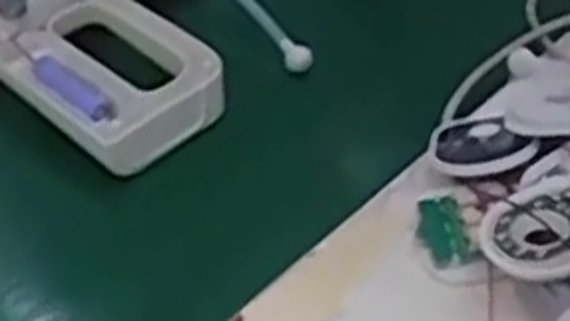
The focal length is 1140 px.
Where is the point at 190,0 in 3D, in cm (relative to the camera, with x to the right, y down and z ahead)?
(-5.7, -9.6, 68.7)

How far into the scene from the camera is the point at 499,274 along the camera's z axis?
0.442 metres

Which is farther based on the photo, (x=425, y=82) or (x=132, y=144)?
(x=425, y=82)

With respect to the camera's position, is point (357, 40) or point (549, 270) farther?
point (357, 40)

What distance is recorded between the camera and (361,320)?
448 mm

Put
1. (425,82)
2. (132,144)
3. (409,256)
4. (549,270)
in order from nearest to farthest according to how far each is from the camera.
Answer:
(549,270)
(409,256)
(132,144)
(425,82)

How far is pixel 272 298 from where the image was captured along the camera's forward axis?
0.453 meters

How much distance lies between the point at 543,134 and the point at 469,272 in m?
0.073

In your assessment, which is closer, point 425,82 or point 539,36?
point 539,36

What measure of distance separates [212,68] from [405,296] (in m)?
0.178

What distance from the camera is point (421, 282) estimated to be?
457 mm

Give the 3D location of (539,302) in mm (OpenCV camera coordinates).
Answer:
(97, 54, 429)

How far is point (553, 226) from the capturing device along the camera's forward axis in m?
0.434

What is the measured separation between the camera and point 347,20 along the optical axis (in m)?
0.814

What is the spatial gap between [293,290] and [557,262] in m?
0.106

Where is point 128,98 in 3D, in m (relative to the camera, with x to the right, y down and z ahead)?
(-0.076, -0.030, 0.565)

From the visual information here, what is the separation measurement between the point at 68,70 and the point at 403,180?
0.598ft

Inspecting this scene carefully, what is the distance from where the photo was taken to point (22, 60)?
58.7 centimetres

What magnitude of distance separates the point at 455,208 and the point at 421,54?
12.70 inches

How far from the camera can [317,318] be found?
44.7 cm

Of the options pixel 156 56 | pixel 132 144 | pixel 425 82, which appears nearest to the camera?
pixel 132 144

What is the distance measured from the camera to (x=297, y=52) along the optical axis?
0.605m

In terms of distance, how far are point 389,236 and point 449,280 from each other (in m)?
0.036
